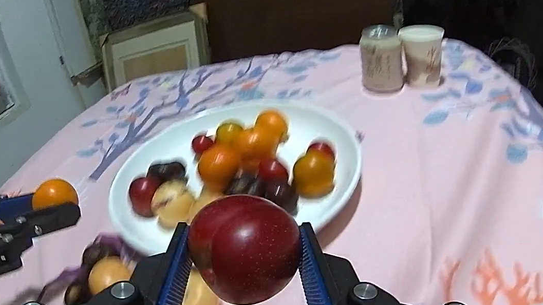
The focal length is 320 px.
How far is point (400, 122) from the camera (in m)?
0.363
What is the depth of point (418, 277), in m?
0.182
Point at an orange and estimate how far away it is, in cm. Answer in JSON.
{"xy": [54, 194], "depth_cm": 19.7}
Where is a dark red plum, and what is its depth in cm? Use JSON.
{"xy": [244, 248], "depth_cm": 9.7}
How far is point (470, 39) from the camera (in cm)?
97.1
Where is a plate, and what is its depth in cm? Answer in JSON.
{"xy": [347, 156], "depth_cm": 29.5}
